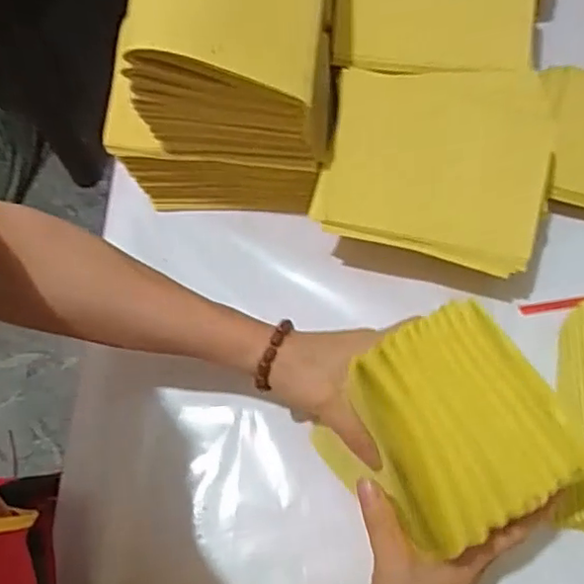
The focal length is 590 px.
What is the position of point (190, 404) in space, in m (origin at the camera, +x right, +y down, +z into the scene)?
(-0.080, 0.092, 0.479)

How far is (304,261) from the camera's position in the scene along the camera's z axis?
0.540 m

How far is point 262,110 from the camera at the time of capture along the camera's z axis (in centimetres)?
43.6

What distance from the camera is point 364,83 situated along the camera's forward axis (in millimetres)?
496

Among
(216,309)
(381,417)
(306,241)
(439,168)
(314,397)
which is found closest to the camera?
(381,417)

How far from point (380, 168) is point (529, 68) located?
6.04 inches

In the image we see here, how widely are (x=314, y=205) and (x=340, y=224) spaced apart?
25mm

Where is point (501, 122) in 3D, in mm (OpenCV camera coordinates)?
(168, -132, 484)

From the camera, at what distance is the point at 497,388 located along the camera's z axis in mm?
306

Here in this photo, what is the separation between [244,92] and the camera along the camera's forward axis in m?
0.421

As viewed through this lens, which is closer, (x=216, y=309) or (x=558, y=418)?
(x=558, y=418)

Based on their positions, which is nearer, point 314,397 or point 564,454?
point 564,454

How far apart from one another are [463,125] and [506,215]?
81 mm

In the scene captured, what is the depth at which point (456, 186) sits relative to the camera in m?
0.471

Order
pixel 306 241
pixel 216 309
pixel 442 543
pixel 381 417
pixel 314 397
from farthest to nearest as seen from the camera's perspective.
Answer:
pixel 306 241
pixel 216 309
pixel 314 397
pixel 381 417
pixel 442 543

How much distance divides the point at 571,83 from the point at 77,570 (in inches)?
22.52

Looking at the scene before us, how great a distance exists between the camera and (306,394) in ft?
1.227

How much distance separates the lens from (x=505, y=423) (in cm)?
29.7

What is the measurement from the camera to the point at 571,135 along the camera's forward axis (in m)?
0.517

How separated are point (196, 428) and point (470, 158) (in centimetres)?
30.4

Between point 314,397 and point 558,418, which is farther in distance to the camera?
point 314,397

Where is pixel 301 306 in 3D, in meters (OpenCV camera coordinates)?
(0.011, 0.016, 0.543)

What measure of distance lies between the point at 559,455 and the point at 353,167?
277 millimetres
